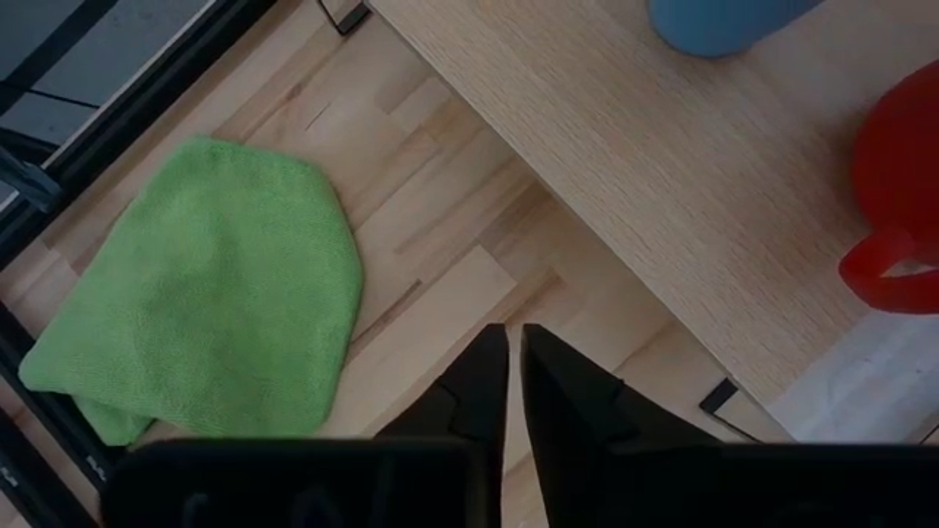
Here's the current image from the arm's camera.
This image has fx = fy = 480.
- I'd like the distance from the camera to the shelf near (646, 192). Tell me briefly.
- The range from the camera to the shelf near (646, 192) is 20.1 cm.
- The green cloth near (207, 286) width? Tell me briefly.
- Width-wise, the green cloth near (207, 286) comes in at 20.8 cm.
